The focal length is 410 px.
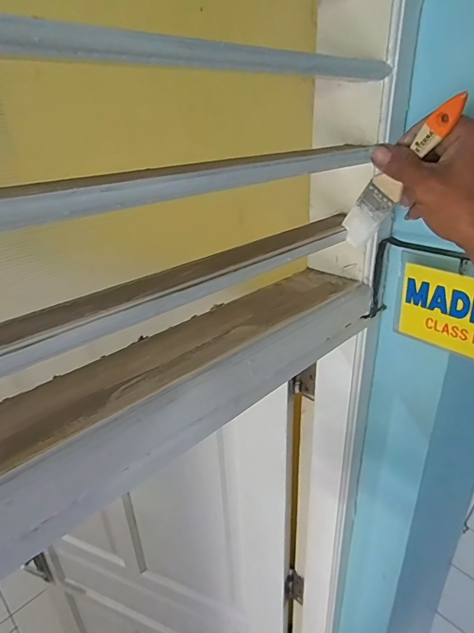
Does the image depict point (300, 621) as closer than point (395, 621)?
Yes

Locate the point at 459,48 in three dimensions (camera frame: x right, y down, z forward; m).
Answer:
(0.235, -0.281, 0.418)

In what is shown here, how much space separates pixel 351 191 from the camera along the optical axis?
50.9 centimetres

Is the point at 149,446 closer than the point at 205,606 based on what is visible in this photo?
Yes

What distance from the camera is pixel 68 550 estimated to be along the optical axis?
1407 millimetres

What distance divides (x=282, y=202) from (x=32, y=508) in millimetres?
415

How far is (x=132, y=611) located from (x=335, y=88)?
65.73 inches

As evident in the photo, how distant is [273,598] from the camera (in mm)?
1003

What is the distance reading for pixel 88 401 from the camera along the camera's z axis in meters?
0.337

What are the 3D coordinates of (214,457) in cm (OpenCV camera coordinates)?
(-4.4, 28.5, 83.7)

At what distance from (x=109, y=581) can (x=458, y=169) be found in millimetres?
1606

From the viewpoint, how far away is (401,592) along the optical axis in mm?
2121

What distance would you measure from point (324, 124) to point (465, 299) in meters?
0.271

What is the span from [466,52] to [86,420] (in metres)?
0.508

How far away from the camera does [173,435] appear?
363mm

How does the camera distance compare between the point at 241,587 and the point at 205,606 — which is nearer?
the point at 241,587

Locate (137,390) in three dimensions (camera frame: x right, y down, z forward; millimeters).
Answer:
(-80, 60, 341)

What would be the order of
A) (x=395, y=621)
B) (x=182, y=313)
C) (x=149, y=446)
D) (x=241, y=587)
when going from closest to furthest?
(x=149, y=446) → (x=182, y=313) → (x=241, y=587) → (x=395, y=621)

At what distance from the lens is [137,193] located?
268mm

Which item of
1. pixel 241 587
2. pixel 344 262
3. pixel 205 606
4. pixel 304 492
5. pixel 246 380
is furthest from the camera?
pixel 205 606

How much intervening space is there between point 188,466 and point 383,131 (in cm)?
72.4

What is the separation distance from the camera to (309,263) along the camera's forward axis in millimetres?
589

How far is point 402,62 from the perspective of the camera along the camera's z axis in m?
0.450
